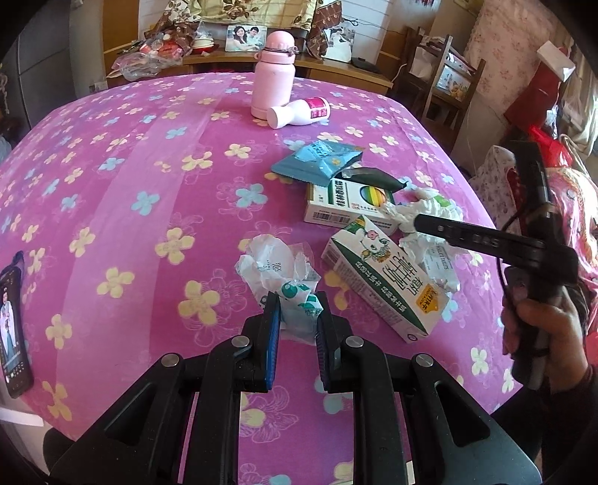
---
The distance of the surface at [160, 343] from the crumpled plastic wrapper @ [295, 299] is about 128mm.
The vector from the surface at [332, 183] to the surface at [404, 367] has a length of 212mm.
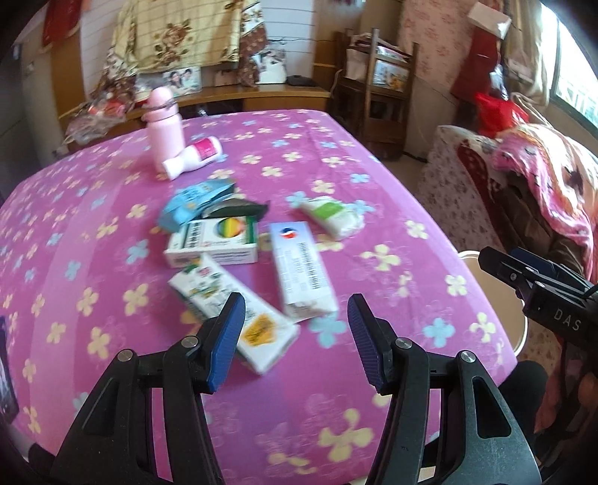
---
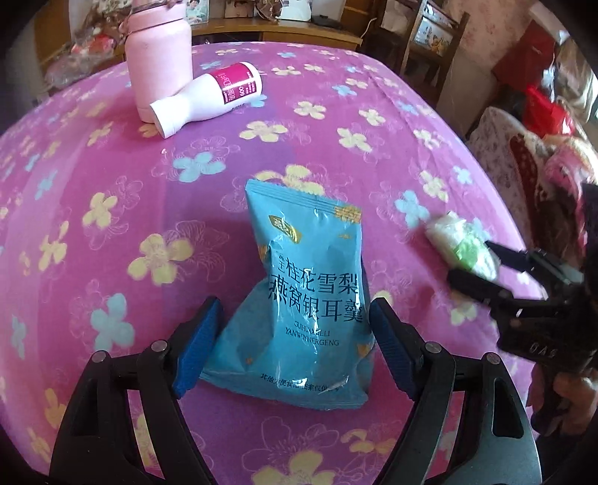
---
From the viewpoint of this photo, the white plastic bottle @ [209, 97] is 168mm away.
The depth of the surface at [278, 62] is 309mm.
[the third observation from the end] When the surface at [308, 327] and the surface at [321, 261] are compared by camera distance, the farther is the surface at [321, 261].
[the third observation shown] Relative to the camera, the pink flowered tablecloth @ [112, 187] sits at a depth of 144mm.
